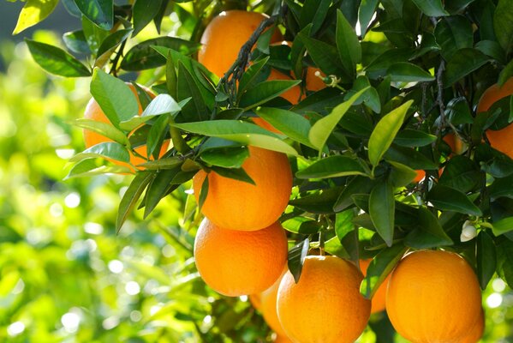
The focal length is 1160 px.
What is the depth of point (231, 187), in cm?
93.5
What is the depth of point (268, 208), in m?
0.943
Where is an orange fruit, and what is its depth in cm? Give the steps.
Pixel: (247, 195)
Edges: (203, 213), (290, 171)
Apparent size = sqrt((290 - 203)**2 + (213 - 171)**2) = 97 px
Real size ~ 7.8 cm
Depth = focal length * real size / apparent size = 1160 * 7.8 / 97 = 93.3 cm
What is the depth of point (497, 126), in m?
0.977
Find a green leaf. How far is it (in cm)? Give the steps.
Pixel: (239, 134)
Edges: (173, 123), (296, 152)
Apparent size = sqrt((296 - 173)**2 + (152 - 123)**2) = 126 px
Real size ~ 9.2 cm
Depth = focal length * real size / apparent size = 1160 * 9.2 / 126 = 84.7 cm
